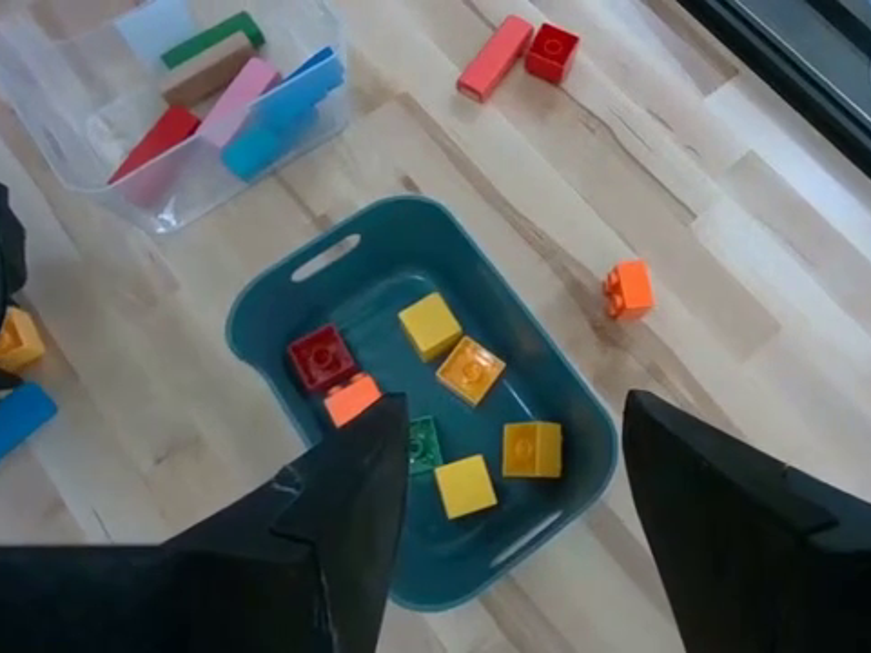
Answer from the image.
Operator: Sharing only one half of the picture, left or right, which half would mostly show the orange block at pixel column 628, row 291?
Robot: right
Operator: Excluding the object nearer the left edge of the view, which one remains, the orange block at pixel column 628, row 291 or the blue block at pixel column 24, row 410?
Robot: the orange block
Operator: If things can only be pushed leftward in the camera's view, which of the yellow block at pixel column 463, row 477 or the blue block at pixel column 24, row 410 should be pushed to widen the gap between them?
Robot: the blue block
